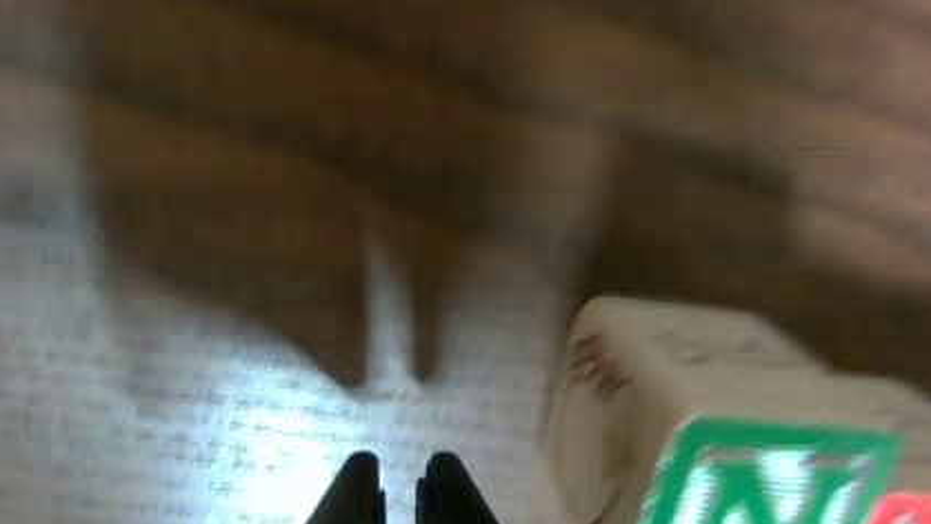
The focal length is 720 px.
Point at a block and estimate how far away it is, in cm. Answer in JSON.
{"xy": [723, 458], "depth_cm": 7.9}
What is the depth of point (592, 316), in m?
0.103
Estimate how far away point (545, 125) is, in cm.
9.6
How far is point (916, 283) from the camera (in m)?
0.112
